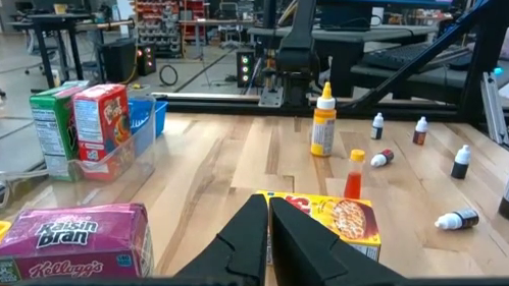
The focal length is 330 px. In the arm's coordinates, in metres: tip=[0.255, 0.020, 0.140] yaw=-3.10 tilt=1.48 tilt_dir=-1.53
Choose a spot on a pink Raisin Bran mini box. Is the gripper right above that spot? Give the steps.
Pink Raisin Bran mini box: at (84, 241)
Spot straight below the gripper: below the image
Error right in the image ≈ -0.095 m
Error up in the image ≈ 0.049 m
Image right, in the arm's axes = (cos(yaw), sin(yaw)) = (cos(-3.10), sin(-3.10)) = (-0.999, -0.042)
Image up, in the arm's axes = (-sin(yaw), cos(yaw)) = (0.042, -0.999)
Move = error right · image right + error up · image up = -0.095 · (-0.999, -0.042) + 0.049 · (0.042, -0.999) = (0.097, -0.045) m
New position = tip + move = (0.255, 0.020) + (0.097, -0.045) = (0.352, -0.025) m
Length of the move = √(0.097² + (-0.045)²) = 0.107 m
Lined up (within 0.02 m)? 0.107 ≥ 0.02, so no
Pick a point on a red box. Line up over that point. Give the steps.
Red box: at (102, 101)
Spot straight below the gripper: below the image
Error right in the image ≈ -0.195 m
Error up in the image ≈ 0.340 m
Image right, in the arm's axes = (cos(yaw), sin(yaw)) = (cos(-3.10), sin(-3.10)) = (-0.999, -0.042)
Image up, in the arm's axes = (-sin(yaw), cos(yaw)) = (0.042, -0.999)
Move = error right · image right + error up · image up = -0.195 · (-0.999, -0.042) + 0.340 · (0.042, -0.999) = (0.209, -0.331) m
New position = tip + move = (0.255, 0.020) + (0.209, -0.331) = (0.464, -0.311) m
Length of the move = √(0.209² + (-0.331)²) = 0.391 m
Lined up already (within 0.02 m)? 0.391 ≥ 0.02, so no
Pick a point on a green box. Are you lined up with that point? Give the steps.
Green box: at (52, 103)
Spot straight below the gripper: below the image
Error right in the image ≈ -0.257 m
Error up in the image ≈ 0.328 m
Image right, in the arm's axes = (cos(yaw), sin(yaw)) = (cos(-3.10), sin(-3.10)) = (-0.999, -0.042)
Image up, in the arm's axes = (-sin(yaw), cos(yaw)) = (0.042, -0.999)
Move = error right · image right + error up · image up = -0.257 · (-0.999, -0.042) + 0.328 · (0.042, -0.999) = (0.271, -0.317) m
New position = tip + move = (0.255, 0.020) + (0.271, -0.317) = (0.526, -0.297) m
Length of the move = √(0.271² + (-0.317)²) = 0.417 m
Lined up (within 0.02 m)? 0.417 ≥ 0.02, so no
